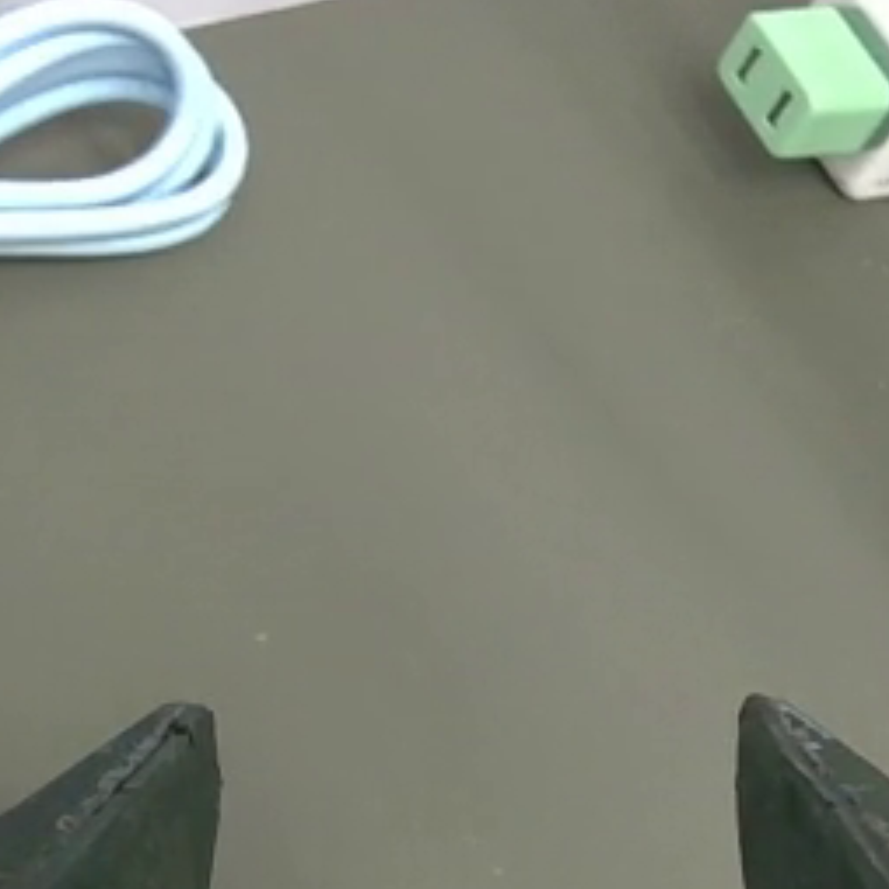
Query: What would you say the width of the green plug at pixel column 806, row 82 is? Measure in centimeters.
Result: 5.3 centimeters
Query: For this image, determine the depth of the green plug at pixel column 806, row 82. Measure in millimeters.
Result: 395 millimeters
